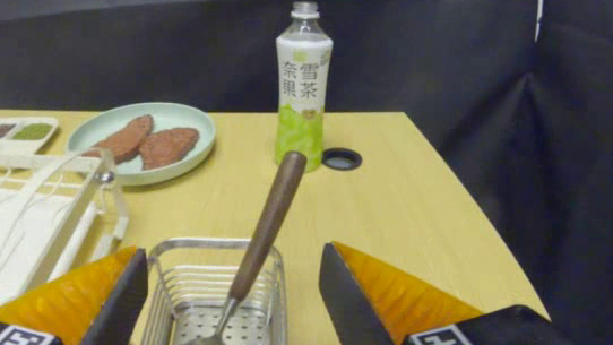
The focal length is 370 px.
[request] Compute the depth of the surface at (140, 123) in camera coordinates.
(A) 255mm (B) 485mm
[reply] (B)
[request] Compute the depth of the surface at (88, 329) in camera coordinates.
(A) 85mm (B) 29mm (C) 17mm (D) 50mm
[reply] (A)
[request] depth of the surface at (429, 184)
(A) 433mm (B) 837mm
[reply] (A)
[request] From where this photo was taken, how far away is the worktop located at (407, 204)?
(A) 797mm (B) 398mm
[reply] (B)
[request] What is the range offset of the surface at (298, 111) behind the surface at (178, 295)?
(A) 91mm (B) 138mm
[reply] (B)
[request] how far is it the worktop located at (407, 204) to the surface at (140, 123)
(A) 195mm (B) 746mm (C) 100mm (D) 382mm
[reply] (D)
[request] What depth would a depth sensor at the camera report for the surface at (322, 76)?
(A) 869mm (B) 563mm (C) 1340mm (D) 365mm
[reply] (D)
